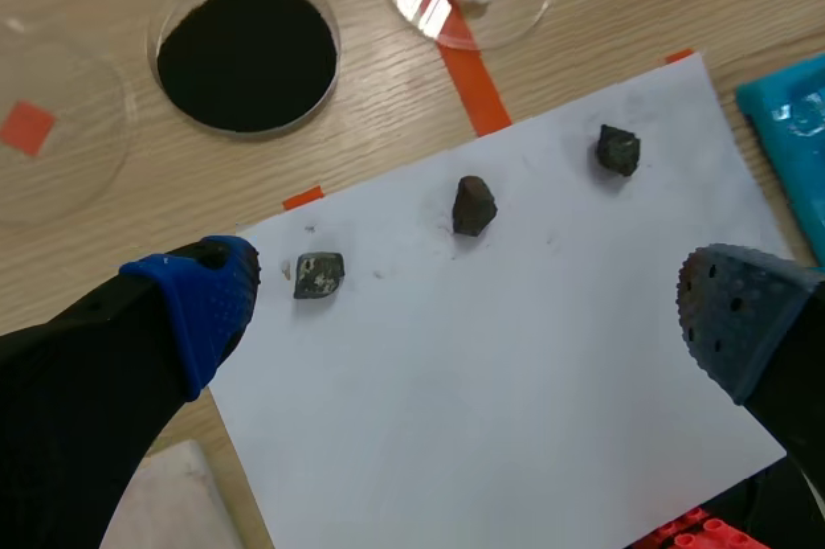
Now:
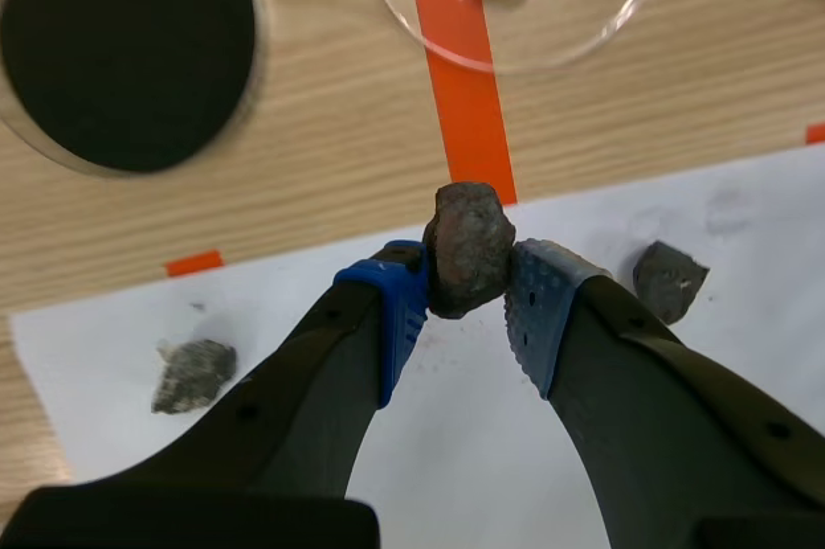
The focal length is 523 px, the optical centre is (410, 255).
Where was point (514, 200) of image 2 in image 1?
[510, 123]
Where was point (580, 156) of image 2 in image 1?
[542, 91]
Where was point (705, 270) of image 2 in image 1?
[638, 141]
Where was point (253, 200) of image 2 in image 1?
[341, 147]
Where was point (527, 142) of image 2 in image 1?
[508, 87]
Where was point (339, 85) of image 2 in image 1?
[386, 69]
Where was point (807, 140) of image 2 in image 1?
[665, 64]
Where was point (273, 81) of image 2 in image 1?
[344, 71]
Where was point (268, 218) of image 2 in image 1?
[352, 158]
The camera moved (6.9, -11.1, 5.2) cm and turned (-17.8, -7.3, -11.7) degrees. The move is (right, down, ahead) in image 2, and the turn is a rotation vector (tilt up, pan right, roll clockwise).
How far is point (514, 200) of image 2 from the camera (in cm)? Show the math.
In image 1: (510, 123)
Lens distortion: small
With the camera's turn undone = (510, 123) rotated by (17.8, 7.3, 11.7) degrees = (649, -43)
Shift in y = -43 − 200 = -243 px
Pixels from centre = -43 − 255 = -298 px
Depth = (focal length × move down − pixels from centre × move ahead) / shift = (523 × (-11.1) − (-298) × 5.2) / (-243) = (-5805.3 − (-1549.6)) / (-243) = -4255.7 / (-243) = 17.5 cm
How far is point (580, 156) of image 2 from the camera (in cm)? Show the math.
In image 1: (542, 91)
Lens distortion: small
With the camera's turn undone = (542, 91) rotated by (17.8, 7.3, 11.7) degrees = (701, -80)
Shift in y = -80 − 156 = -236 px
Pixels from centre = -80 − 255 = -335 px
Depth = (focal length × move down − pixels from centre × move ahead) / shift = (523 × (-11.1) − (-335) × 5.2) / (-236) = (-5805.3 − (-1742)) / (-236) = -4063.3 / (-236) = 17.2 cm
